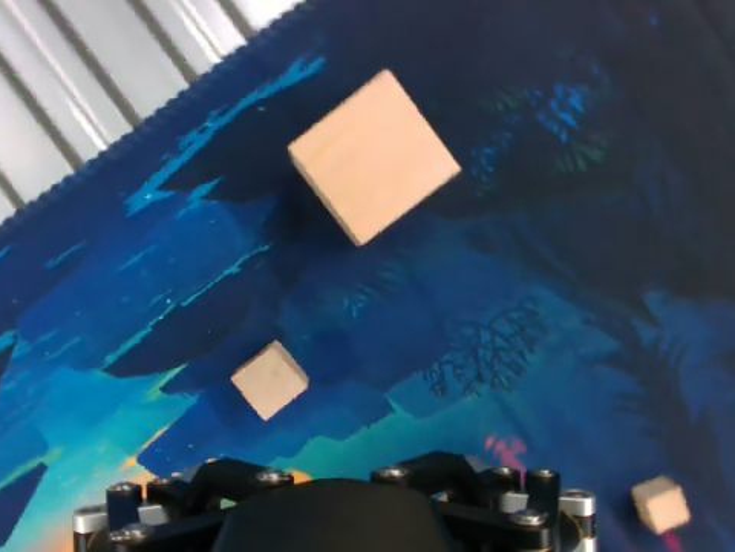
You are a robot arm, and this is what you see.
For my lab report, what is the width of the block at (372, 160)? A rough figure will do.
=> 6 centimetres
